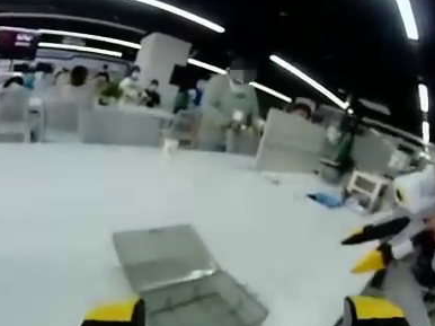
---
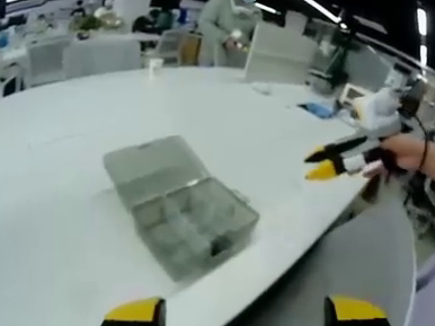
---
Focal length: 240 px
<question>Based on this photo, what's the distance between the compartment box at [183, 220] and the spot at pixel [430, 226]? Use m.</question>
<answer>2.72 metres</answer>
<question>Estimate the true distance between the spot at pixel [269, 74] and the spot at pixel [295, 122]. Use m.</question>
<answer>0.62 metres</answer>
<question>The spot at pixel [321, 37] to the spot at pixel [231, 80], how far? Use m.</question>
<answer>4.97 metres</answer>
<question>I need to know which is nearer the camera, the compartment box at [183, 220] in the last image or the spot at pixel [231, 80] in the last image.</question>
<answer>the compartment box at [183, 220] in the last image</answer>
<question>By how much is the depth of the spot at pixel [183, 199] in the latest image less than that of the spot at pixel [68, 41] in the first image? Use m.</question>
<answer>4.32 metres</answer>
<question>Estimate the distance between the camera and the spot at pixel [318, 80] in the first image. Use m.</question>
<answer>5.02 metres</answer>
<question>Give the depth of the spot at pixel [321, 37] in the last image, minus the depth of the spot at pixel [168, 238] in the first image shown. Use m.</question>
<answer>4.41 metres</answer>
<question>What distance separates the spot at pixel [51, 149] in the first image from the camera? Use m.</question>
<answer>0.90 metres</answer>
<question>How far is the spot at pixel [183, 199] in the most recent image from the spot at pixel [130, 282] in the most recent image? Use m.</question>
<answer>0.15 metres</answer>
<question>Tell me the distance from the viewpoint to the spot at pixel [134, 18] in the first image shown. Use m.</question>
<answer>4.46 metres</answer>
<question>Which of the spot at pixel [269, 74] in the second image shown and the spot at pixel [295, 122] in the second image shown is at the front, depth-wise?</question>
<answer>the spot at pixel [295, 122] in the second image shown</answer>
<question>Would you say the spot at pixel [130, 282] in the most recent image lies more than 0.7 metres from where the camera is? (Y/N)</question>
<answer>N</answer>
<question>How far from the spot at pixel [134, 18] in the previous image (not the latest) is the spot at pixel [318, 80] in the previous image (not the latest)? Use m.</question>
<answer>4.41 metres</answer>
